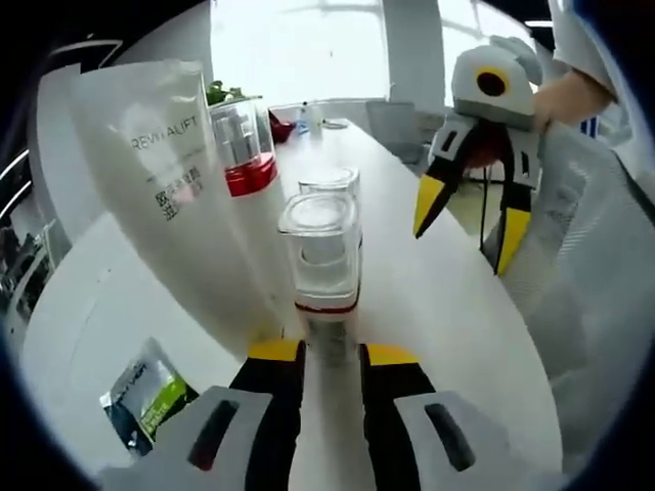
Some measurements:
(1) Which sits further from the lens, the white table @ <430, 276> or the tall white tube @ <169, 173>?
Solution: the white table
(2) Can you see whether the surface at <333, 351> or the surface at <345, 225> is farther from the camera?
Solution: the surface at <333, 351>
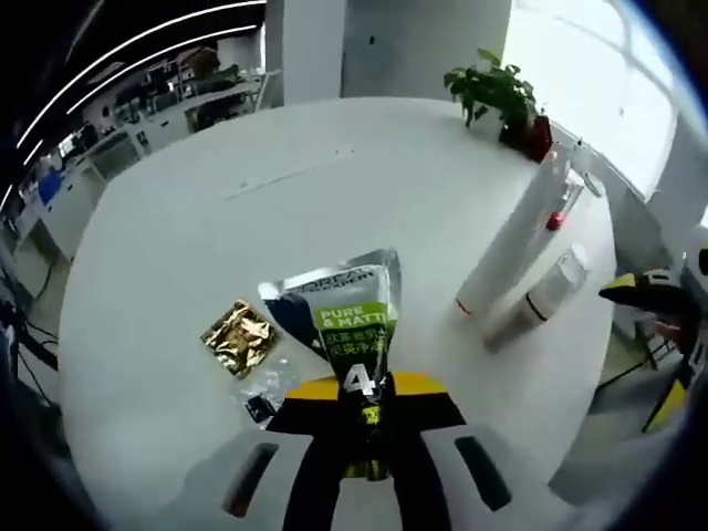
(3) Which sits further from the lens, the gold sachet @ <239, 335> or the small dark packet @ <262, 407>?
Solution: the gold sachet
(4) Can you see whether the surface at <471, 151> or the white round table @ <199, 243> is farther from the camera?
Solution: the surface at <471, 151>
